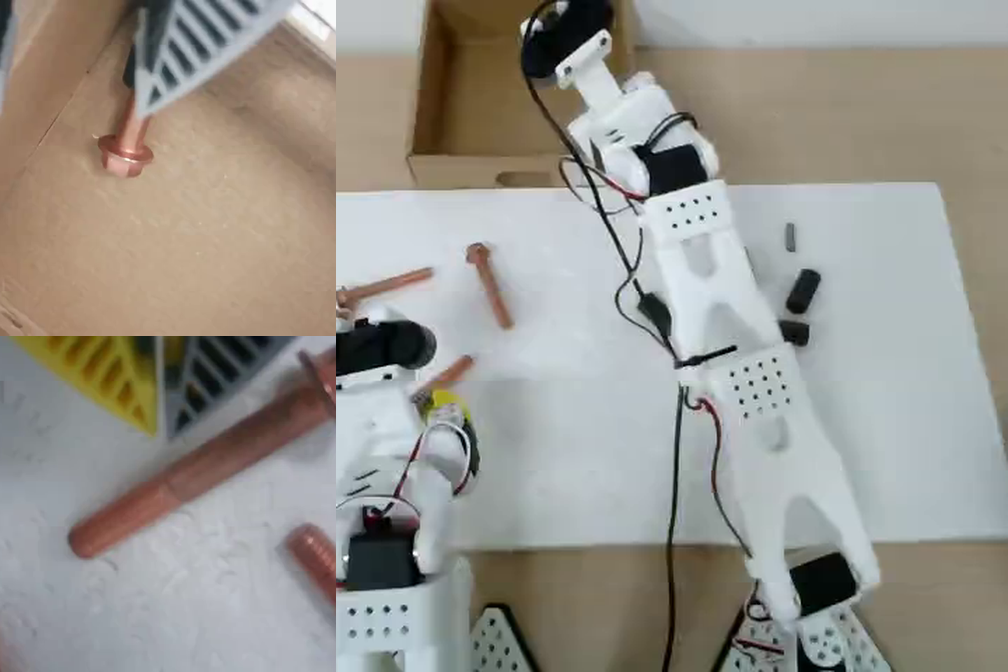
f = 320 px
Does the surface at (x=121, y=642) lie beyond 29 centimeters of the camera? no
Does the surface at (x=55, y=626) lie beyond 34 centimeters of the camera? no
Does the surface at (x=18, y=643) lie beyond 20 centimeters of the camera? no
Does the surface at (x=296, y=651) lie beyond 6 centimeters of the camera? yes
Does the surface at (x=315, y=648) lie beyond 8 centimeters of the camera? yes
